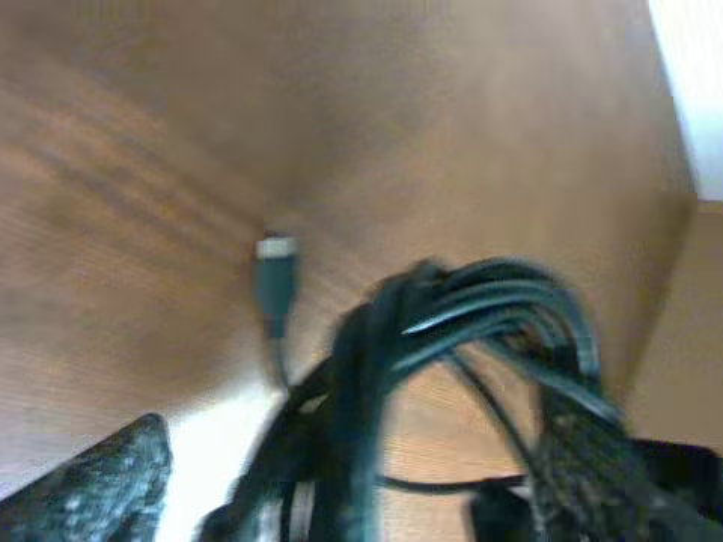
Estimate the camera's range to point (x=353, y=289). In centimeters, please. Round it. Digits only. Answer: 29
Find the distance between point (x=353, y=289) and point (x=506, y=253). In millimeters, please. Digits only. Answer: 171
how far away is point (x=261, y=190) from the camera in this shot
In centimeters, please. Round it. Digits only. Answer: 23
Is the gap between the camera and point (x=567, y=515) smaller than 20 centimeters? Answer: yes
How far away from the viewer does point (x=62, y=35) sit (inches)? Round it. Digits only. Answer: 7
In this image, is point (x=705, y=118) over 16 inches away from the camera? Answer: yes
